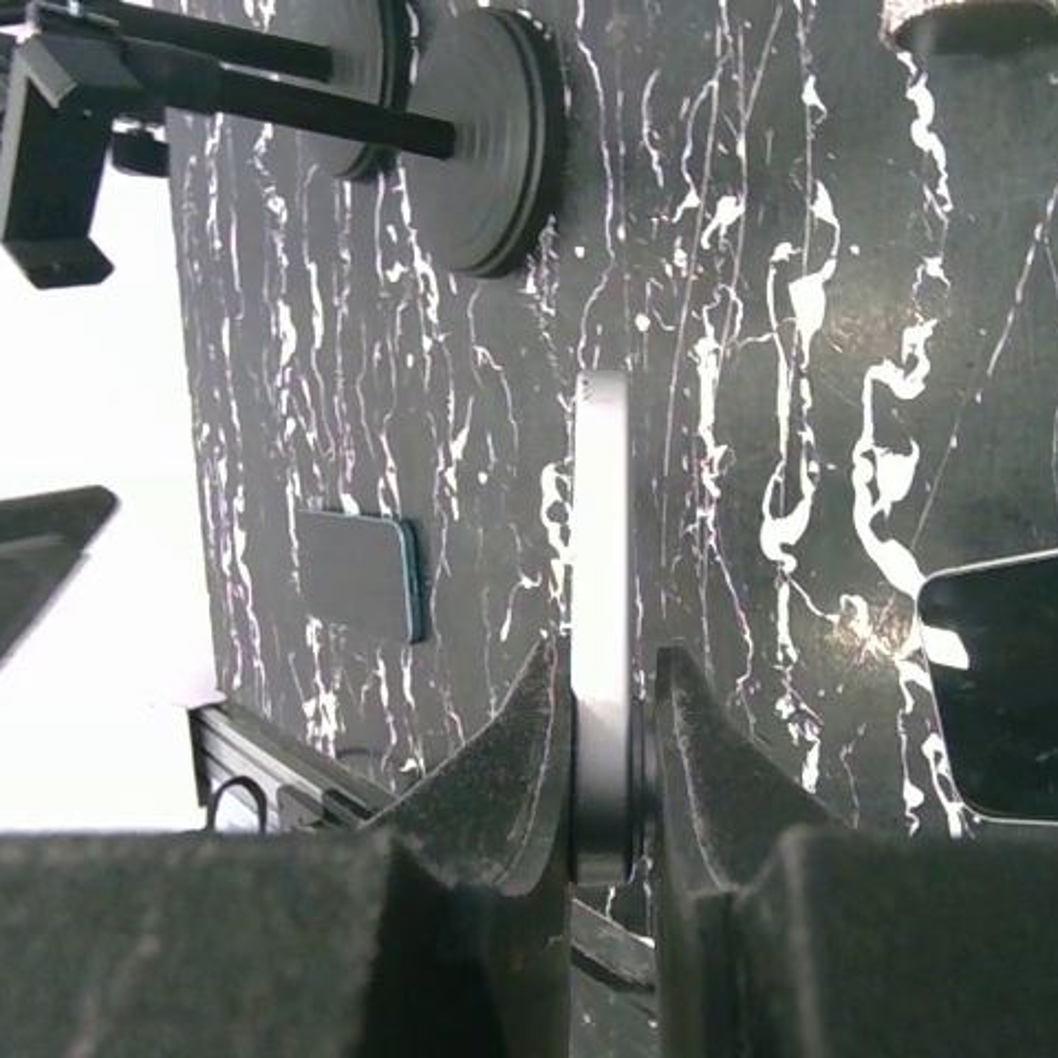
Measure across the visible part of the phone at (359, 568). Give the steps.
Real span ≈ 7.1 cm
Opposite edges: (359, 516), (359, 629)
Span in the image = 629 - 516 = 113 px
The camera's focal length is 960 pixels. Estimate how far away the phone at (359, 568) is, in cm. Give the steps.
Depth = focal length × real span / span in the image = 960 × 7.1 / 113 = 60.3 cm
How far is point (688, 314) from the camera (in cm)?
34.3
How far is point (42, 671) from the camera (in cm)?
81.5
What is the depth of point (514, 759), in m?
0.095
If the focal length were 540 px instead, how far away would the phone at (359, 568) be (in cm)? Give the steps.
Depth = focal length × real span / span in the image = 540 × 7.1 / 113 = 33.9 cm
